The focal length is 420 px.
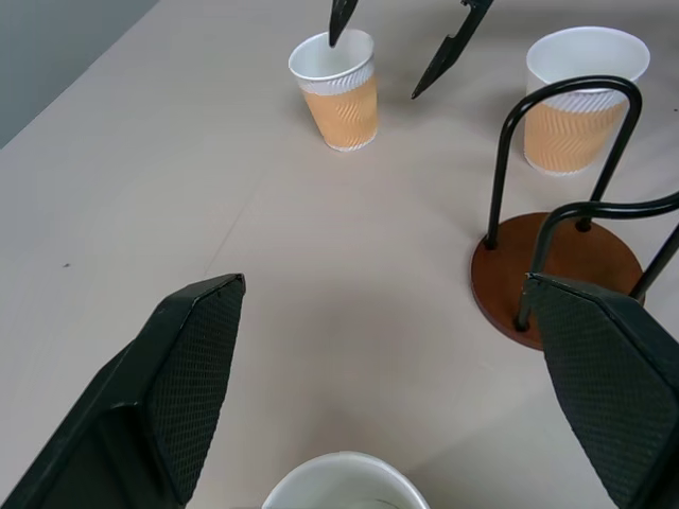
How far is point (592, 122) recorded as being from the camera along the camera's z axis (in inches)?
10.85

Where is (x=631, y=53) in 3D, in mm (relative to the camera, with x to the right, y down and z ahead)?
(191, -134, 270)

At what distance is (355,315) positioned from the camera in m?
0.291

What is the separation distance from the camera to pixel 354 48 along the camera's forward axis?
0.354m

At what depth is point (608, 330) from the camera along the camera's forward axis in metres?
0.071

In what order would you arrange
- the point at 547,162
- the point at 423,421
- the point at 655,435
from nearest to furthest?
1. the point at 655,435
2. the point at 423,421
3. the point at 547,162

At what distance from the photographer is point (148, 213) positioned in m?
0.405

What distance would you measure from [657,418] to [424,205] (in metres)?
0.282

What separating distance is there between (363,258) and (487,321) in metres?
0.100

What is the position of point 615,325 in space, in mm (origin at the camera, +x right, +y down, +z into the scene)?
(47, 12, 70)

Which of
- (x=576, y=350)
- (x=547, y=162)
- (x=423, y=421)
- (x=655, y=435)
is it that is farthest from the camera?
(x=547, y=162)

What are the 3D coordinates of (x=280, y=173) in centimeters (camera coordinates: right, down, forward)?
(-5.6, -7.9, 39.5)

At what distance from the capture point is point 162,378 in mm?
63

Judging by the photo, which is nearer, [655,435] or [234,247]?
[655,435]

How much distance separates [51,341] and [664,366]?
409 mm

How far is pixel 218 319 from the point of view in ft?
0.282

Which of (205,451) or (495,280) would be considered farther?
(495,280)

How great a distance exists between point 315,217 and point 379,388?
0.509 ft

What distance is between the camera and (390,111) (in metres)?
0.408

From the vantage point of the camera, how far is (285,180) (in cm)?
38.7

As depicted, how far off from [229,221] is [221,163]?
0.081 metres

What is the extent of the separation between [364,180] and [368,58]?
98 mm

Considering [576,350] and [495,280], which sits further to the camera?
[495,280]
